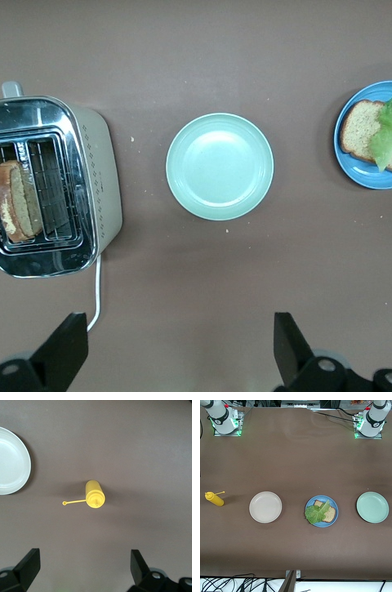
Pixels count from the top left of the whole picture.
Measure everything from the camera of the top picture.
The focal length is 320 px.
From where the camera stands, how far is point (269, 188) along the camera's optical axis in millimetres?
618

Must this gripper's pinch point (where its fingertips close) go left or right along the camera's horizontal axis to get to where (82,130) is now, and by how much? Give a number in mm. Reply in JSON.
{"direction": "left", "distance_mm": 150}

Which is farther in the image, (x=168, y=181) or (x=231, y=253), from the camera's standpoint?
(x=231, y=253)

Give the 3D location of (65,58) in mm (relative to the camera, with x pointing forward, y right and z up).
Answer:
(576, -237, 249)

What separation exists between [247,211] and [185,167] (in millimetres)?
143

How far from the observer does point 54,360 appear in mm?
117

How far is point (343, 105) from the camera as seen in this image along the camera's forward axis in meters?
0.592

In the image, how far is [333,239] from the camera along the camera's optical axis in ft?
2.086

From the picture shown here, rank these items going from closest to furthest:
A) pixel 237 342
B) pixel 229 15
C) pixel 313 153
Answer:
1. pixel 229 15
2. pixel 313 153
3. pixel 237 342

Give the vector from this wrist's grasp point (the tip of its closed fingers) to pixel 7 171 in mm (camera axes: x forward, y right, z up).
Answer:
(228, -226, 95)

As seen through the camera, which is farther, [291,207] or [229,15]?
[291,207]

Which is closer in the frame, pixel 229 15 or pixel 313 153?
pixel 229 15

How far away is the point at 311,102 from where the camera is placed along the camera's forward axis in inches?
23.27

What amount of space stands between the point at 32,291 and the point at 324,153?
65.2 cm

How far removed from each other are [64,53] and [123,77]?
0.372 ft

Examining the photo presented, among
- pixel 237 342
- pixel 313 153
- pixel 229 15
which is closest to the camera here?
pixel 229 15

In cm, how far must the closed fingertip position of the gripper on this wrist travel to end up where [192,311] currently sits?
52.8

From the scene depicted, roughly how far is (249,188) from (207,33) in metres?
0.291

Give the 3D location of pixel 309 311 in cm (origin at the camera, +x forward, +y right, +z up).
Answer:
(66.2, 24.2, -24.4)

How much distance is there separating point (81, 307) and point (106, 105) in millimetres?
412

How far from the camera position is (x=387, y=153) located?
0.559 m

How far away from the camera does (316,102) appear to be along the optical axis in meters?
0.591

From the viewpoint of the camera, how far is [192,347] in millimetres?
676

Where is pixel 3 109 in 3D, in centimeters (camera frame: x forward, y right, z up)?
(41.1, -24.9, 11.2)

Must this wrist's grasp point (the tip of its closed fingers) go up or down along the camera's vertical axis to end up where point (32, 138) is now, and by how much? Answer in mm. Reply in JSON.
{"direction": "up", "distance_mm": 140}

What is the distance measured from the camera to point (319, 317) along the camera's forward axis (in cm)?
66.5

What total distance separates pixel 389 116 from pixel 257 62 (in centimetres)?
26.0
